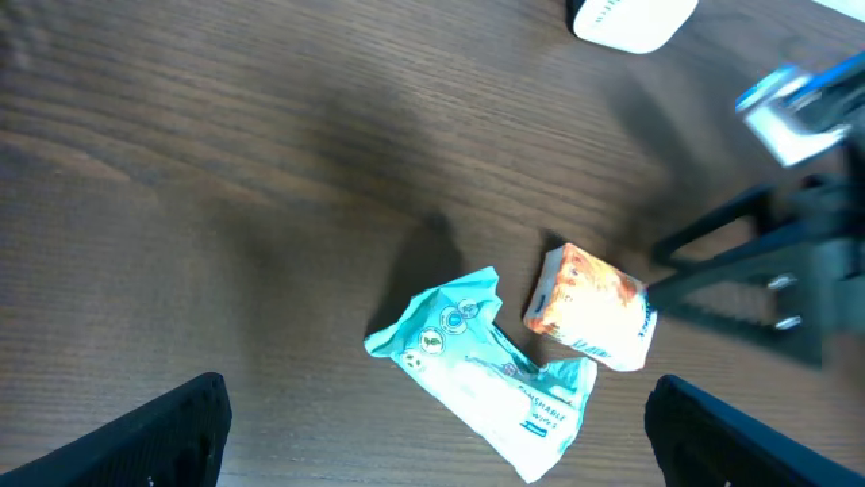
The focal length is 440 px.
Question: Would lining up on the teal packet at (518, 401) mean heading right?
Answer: yes

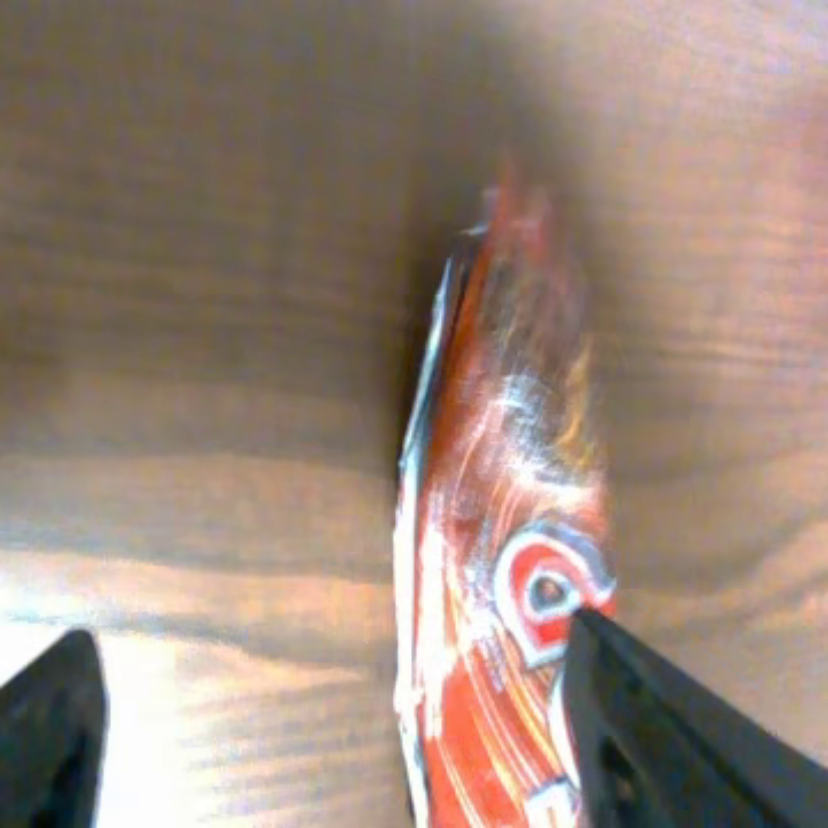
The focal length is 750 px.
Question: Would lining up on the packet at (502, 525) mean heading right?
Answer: yes

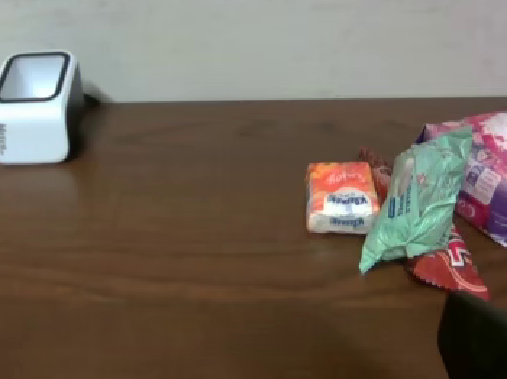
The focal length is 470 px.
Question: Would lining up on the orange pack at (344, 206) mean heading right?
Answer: yes

